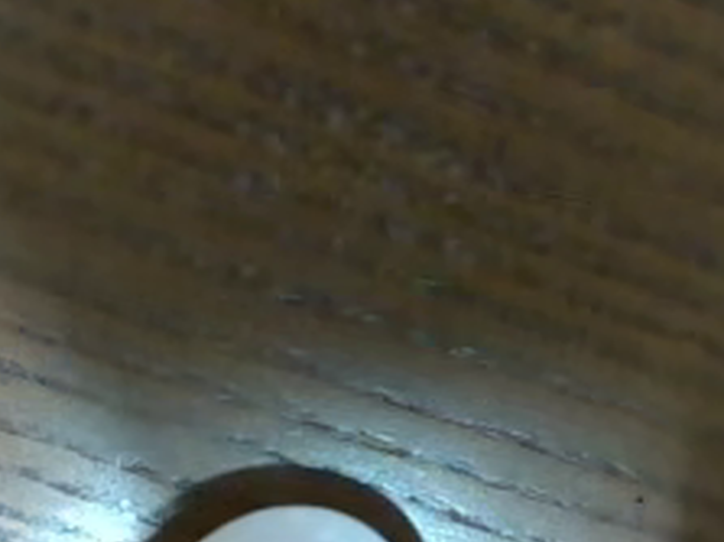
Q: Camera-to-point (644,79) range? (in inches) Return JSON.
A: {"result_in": 2.9}
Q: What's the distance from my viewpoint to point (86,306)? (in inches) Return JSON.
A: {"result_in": 3.0}
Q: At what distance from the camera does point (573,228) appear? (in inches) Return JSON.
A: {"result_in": 3.0}
